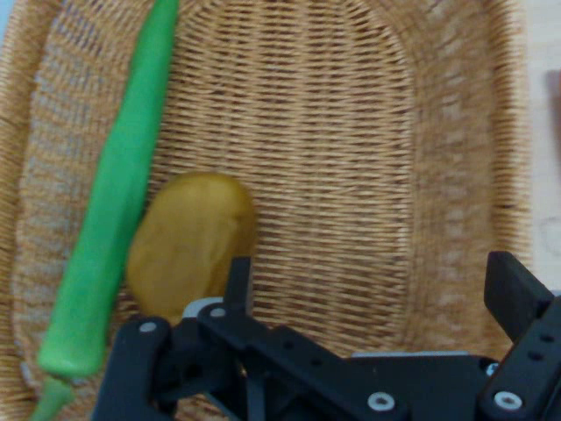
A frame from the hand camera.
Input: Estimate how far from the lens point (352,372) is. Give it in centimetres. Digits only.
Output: 10.3
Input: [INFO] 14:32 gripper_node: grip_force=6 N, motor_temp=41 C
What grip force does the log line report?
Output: The log line reports a grip force of 6 N.
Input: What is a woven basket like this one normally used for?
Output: Holding or carrying things
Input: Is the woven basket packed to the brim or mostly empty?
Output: The woven basket is mostly empty.
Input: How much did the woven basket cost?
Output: Can't tell from the photo
